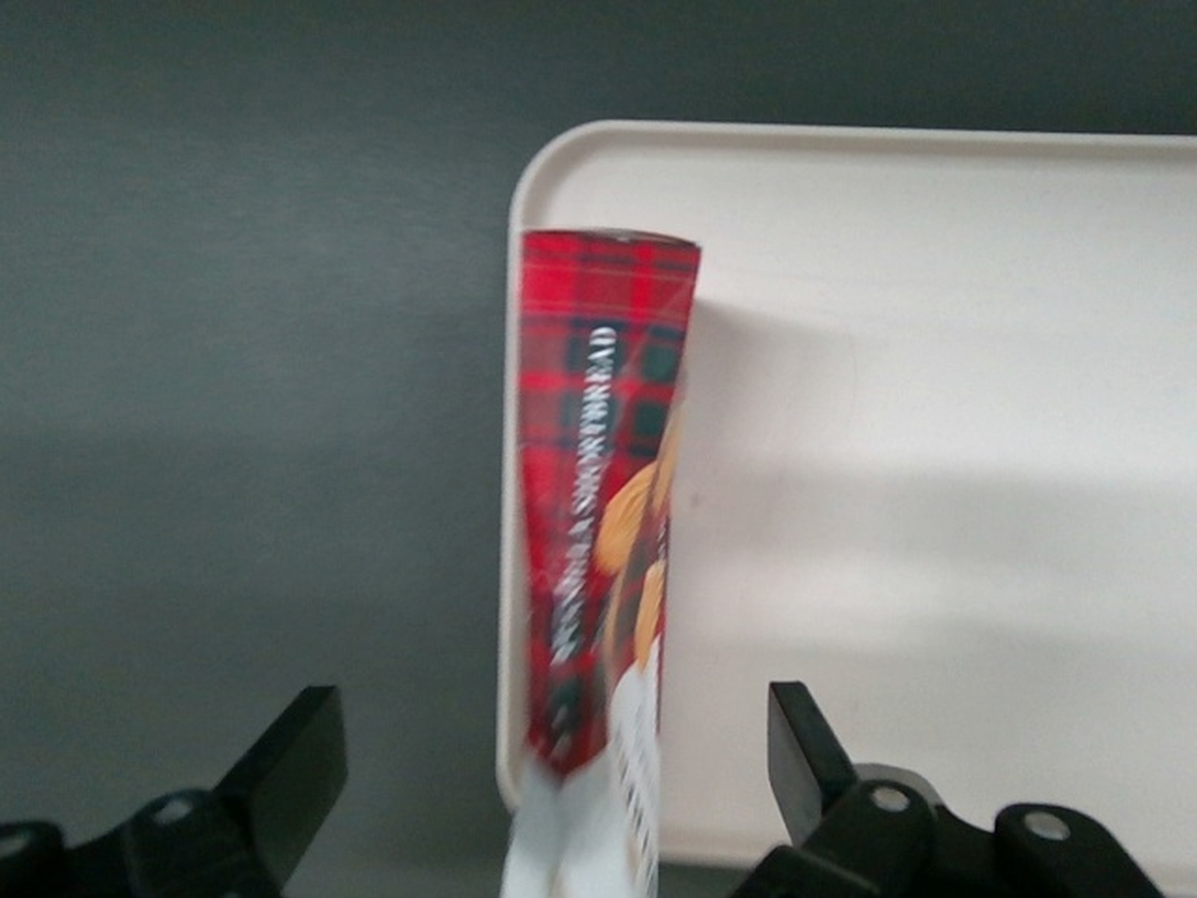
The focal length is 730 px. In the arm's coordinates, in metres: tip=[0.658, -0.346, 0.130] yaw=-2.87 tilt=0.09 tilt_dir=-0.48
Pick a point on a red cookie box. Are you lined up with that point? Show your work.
Red cookie box: at (603, 564)
Where the gripper would land: (550, 691)
Error right in the picture ≈ 0.012 m
Error up in the picture ≈ 0.029 m
Picture right, in the arm's axes = (cos(yaw), sin(yaw)) = (cos(-2.87), sin(-2.87)) = (-0.963, -0.268)
Picture up, in the arm's axes = (-sin(yaw), cos(yaw)) = (0.268, -0.963)
Move = error right × picture right + error up × picture up = 0.012 × (-0.963, -0.268) + 0.029 × (0.268, -0.963) = (-0.004, -0.031) m
Goal = tip + move = (0.658, -0.346) + (-0.004, -0.031) = (0.654, -0.377) m
Length of the move = √((-0.004)² + (-0.031)²) = 0.031 m
Lined up (within 0.02 m)? 0.031 ≥ 0.02, so no
